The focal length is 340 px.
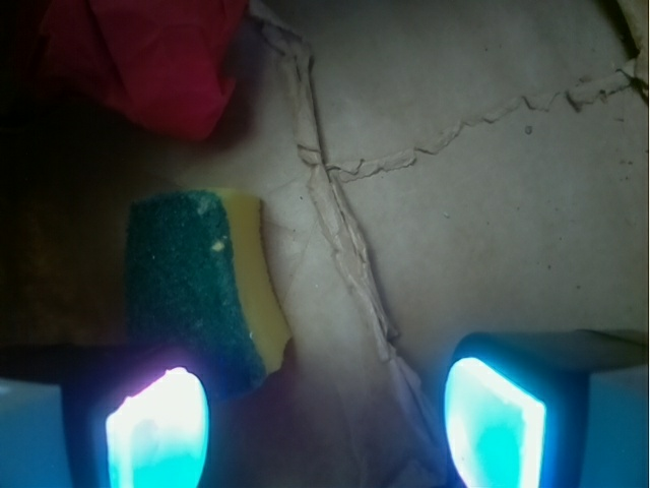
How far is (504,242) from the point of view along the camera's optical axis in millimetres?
95

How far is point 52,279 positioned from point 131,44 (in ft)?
0.26

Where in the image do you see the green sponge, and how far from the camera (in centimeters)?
(196, 289), 7.8 centimeters

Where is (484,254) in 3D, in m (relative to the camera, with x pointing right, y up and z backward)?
(0.051, -0.002, -0.096)

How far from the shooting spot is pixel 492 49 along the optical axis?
3.71 inches

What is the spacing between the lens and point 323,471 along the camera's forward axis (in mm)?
100

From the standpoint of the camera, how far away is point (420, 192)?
0.10m

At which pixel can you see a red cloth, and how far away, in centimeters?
[142,60], 6.9 centimeters

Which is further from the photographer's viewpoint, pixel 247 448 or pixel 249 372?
pixel 247 448

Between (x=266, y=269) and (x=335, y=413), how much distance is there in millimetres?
47

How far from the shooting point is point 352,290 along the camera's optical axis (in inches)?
3.82

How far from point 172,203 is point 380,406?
78mm

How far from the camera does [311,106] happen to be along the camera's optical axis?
0.10 meters

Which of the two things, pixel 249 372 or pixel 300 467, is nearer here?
pixel 249 372

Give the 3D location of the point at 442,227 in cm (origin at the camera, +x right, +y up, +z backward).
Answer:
(3.9, 0.6, -9.8)

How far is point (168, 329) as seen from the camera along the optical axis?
8.0 centimetres

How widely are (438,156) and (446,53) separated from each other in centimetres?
3.1

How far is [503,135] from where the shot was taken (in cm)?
9.4
